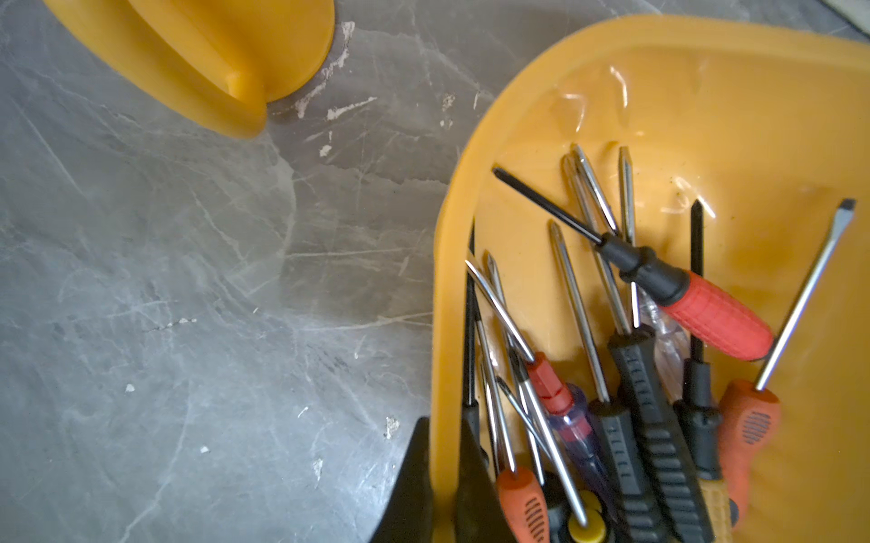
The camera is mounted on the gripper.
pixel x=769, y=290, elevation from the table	1.5 inches
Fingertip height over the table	2.7 inches
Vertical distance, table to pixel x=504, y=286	1.1 inches
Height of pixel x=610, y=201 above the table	1.2 inches
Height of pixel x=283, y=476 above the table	0.0 inches
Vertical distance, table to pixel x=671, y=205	1.1 inches
